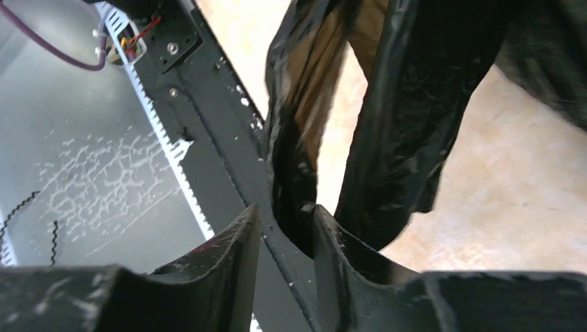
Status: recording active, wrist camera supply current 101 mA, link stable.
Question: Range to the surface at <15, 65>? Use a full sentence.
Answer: From the lens, the surface at <15, 65> is about 50.1 cm away.

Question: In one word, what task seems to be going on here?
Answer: Bagging

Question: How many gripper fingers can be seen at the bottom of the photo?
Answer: Two fingers

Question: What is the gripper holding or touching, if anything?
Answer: The gripper appears to be holding the edge of a thin, black plastic bag.

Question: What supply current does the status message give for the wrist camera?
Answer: 101 mA

